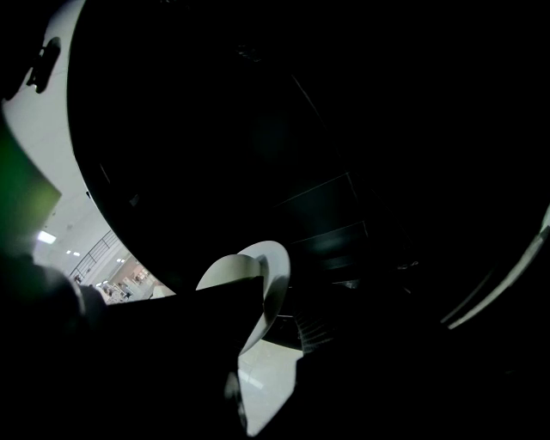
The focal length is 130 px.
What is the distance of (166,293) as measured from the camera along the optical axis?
2.634 feet

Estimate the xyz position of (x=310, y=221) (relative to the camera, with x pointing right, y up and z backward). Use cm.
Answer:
(9.5, -1.5, -33.2)

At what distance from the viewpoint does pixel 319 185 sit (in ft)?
0.889

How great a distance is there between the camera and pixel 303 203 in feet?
1.002

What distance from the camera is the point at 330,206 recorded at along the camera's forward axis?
0.293 m

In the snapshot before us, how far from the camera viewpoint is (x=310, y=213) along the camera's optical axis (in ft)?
1.042

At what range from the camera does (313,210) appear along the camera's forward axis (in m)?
0.311

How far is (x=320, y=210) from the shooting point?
30.5 centimetres

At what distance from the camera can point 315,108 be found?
0.189m

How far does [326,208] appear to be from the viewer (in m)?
0.298
